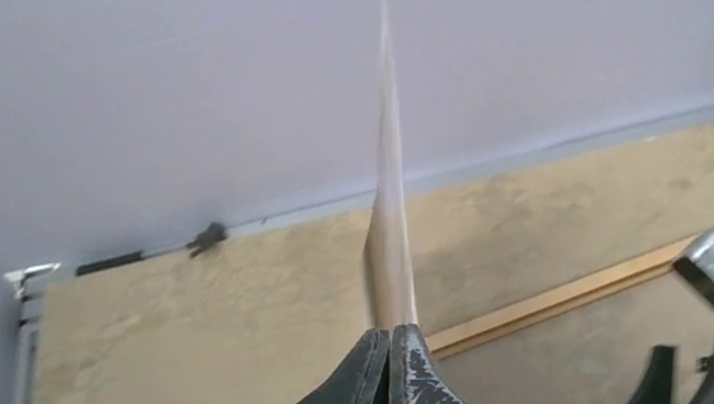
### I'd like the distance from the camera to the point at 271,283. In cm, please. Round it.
69 cm

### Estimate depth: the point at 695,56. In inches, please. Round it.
26 in

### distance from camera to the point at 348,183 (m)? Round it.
0.74 m

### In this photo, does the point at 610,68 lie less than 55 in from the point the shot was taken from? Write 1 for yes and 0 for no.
1

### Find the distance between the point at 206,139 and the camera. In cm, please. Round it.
65 cm

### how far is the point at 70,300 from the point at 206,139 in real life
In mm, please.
242 mm

